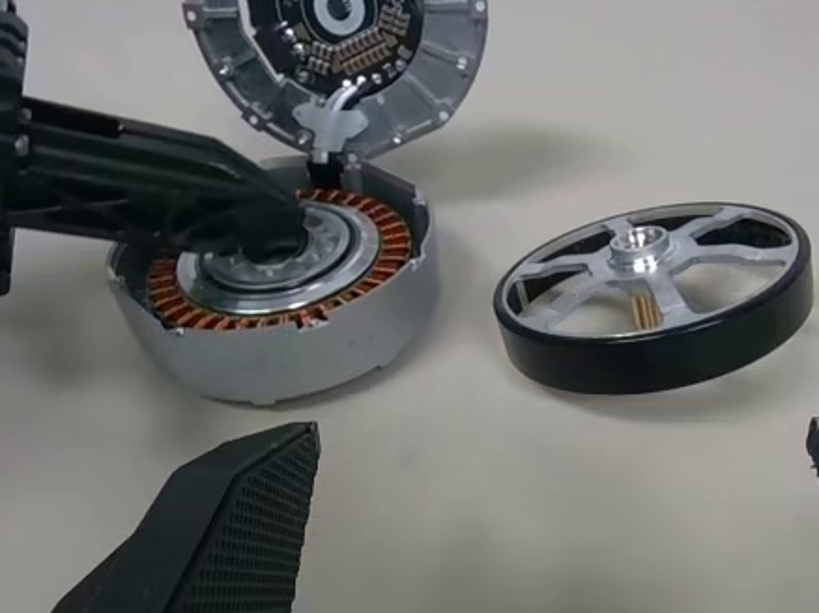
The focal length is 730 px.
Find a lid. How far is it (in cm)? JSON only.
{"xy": [337, 28], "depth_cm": 22.2}
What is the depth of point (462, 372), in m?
0.20
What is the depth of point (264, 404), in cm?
20.0
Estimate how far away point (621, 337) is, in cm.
16.1
